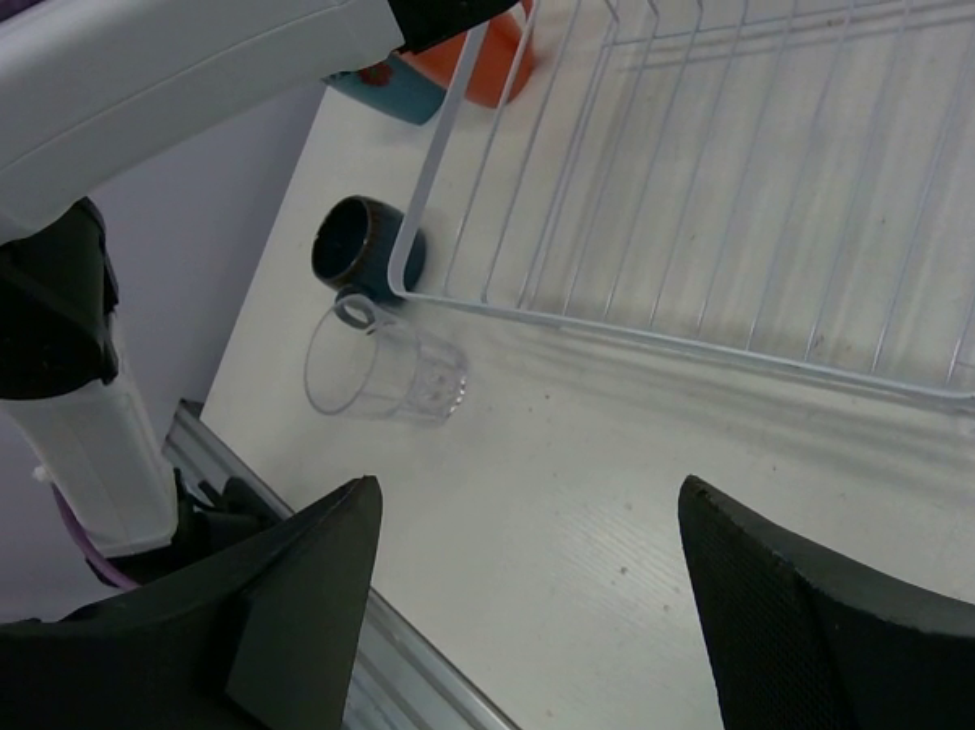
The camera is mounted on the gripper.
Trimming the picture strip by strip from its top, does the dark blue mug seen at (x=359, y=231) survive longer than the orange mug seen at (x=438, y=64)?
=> yes
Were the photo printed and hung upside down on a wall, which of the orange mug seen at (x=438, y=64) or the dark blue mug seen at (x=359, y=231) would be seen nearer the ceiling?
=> the dark blue mug
